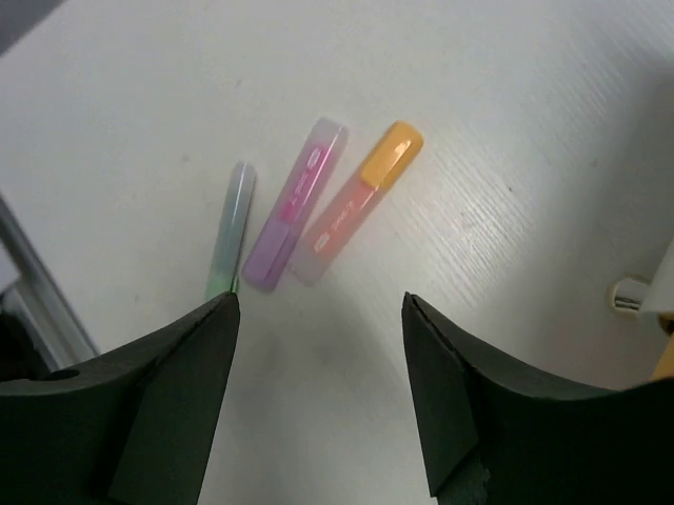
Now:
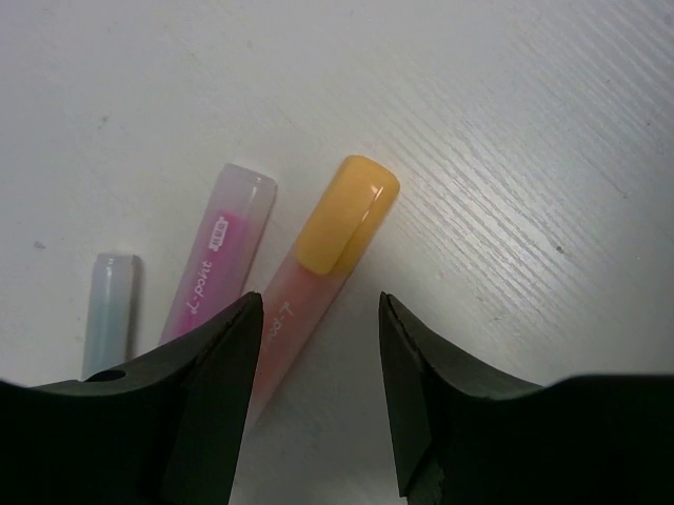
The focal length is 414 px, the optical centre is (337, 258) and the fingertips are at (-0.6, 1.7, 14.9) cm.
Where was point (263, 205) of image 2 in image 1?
[340, 144]
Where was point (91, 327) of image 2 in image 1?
[227, 208]
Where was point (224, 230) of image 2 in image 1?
[317, 156]
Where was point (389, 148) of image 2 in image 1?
[419, 120]
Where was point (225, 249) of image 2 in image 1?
[316, 167]
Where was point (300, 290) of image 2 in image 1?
[360, 195]
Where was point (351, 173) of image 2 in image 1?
[396, 131]
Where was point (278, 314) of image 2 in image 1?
[345, 207]
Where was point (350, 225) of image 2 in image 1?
[392, 161]
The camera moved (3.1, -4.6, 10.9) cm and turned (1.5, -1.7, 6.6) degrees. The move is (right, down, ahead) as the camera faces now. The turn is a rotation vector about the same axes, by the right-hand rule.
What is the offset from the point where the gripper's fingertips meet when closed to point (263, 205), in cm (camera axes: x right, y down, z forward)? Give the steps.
Same point in image 1: (340, 144)
Lens distortion: small
Without the rotation = (340, 144) rotated by (-1.5, 1.7, -6.6) degrees = (340, 155)
Parallax in x = 340 - 263 = 77 px
Pixels from centre = 340 - 337 = 3 px
Depth = (focal length · move right - pixels from centre · move ahead) / parallax = (414 · 3.1 - 3 · 10.9) / 77 = (1283.4 - 32.7) / 77 = 1250.7 / 77 = 16.2 cm
Right of the camera = (x - centre x) · depth / focal length = (263 - 337) · 16.2 / 414 = -2.9 cm
Down from the camera = (y - centre y) · depth / focal length = (205 - 258) · 16.2 / 414 = -2.1 cm
From the fingertips = (right, down, depth) - fingertips = (-2.9, -2.1, 16.2) - (-0.6, 1.7, 14.9) = (-2.3, -3.8, 1.3) cm
Is that point where the fingertips would close? no
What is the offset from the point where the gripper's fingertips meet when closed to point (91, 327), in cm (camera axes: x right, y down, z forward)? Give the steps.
Same point in image 1: (227, 208)
Lens distortion: small
Without the rotation = (227, 208) rotated by (-1.5, 1.7, -6.6) degrees = (236, 231)
Parallax in x = 236 - 91 = 145 px
Pixels from centre = 236 - 337 = -101 px
Depth = (focal length · move right - pixels from centre · move ahead) / parallax = (414 · 3.1 - (-101) · 10.9) / 145 = (1283.4 - (-1100.9)) / 145 = 2384.3 / 145 = 16.4 cm
Right of the camera ≈ -9.9 cm
Down from the camera ≈ 2.8 cm
From the fingertips = (right, down, depth) - fingertips = (-9.9, 2.8, 16.4) - (-0.6, 1.7, 14.9) = (-9.3, 1.1, 1.5) cm
Is that point where the fingertips would close? no
